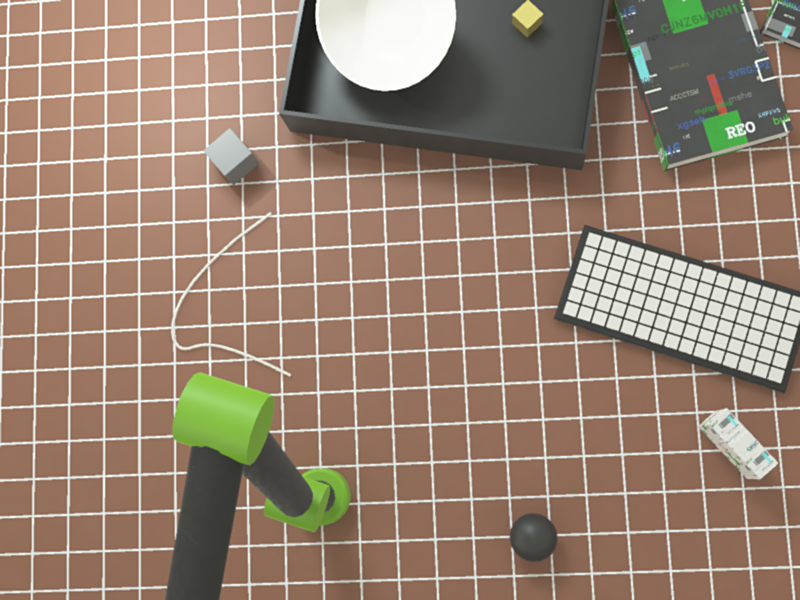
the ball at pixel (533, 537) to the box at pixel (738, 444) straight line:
27 centimeters
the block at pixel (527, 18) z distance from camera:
139 centimeters
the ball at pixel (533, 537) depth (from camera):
126 centimeters
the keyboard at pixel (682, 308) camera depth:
132 centimeters
